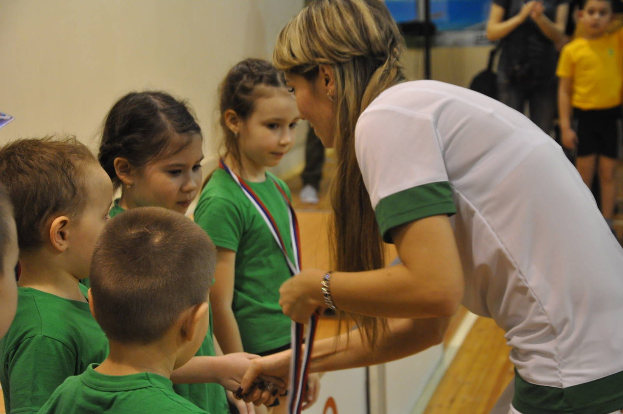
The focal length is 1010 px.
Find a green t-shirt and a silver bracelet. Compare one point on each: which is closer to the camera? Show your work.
Green t-shirt: at (250, 254), depth ≈ 220.7 cm
Silver bracelet: at (328, 291), depth ≈ 163.6 cm
Compare the depths: 163.6 < 220.7
Answer: silver bracelet
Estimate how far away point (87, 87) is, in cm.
301.6
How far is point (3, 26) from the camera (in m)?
2.548
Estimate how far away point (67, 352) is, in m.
1.547
